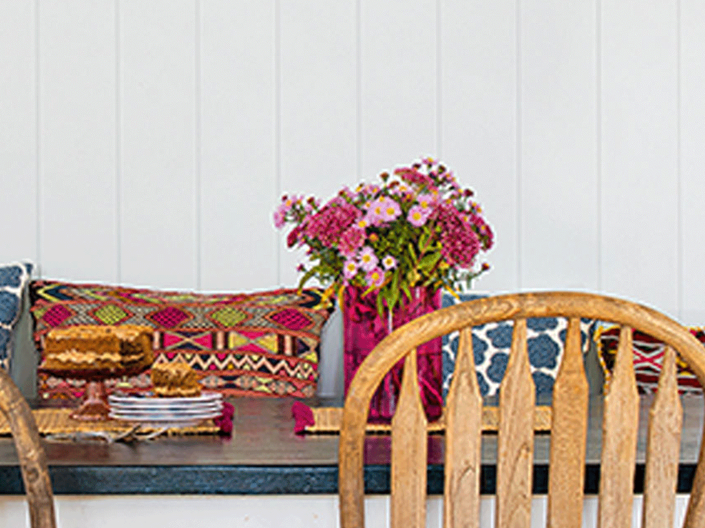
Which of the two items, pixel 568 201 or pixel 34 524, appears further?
pixel 568 201

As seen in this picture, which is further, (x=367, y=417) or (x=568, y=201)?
(x=568, y=201)

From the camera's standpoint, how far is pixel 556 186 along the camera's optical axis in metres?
3.16

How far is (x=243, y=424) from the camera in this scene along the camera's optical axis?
6.69ft

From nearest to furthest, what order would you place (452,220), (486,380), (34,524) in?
(34,524) < (452,220) < (486,380)

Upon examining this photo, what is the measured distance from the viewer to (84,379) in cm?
187

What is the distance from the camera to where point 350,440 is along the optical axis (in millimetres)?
1506

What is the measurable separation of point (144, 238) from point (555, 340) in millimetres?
921

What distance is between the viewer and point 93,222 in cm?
309

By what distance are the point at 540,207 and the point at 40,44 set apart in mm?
1170

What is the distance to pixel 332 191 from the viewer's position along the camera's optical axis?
3.13 meters

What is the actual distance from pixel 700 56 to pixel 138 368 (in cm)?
178

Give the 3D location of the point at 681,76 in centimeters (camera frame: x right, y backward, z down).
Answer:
(73, -317, -42)

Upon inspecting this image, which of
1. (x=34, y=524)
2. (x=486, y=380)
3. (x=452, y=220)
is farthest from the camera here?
(x=486, y=380)

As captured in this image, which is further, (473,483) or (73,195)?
(73,195)

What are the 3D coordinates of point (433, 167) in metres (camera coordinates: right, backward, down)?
(0.16, -2.76, -0.19)

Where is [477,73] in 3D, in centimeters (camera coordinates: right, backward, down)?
(27, -313, -42)

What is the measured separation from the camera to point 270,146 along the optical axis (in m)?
3.11

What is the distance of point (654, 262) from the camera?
318 centimetres

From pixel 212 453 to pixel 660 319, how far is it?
588 millimetres

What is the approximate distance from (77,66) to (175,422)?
1380 mm

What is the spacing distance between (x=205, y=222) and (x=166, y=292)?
0.18m

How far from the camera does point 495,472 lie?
1622 mm
